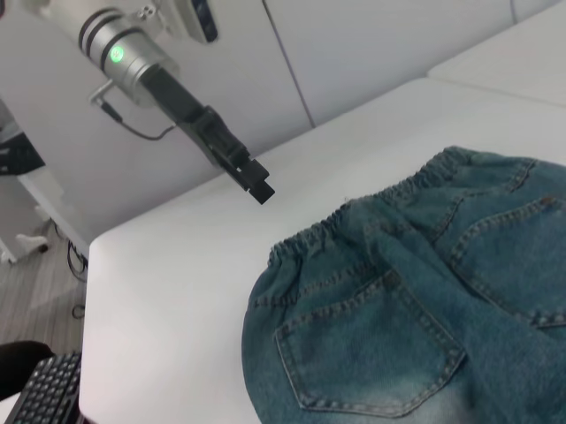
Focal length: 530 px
Q: If you measured from the camera, would the surface at (x=268, y=318) or the white table @ (x=169, y=291) be closer?
1. the surface at (x=268, y=318)
2. the white table @ (x=169, y=291)
A: 1
Q: Determine whether the surface at (x=372, y=395) or the surface at (x=66, y=162) is closer to the camera.
1. the surface at (x=66, y=162)
2. the surface at (x=372, y=395)
A: 2
Q: How far back from the lens is the surface at (x=301, y=283)?
1. 5 in
2. 19 in
3. 9 in
4. 2 in
A: 2
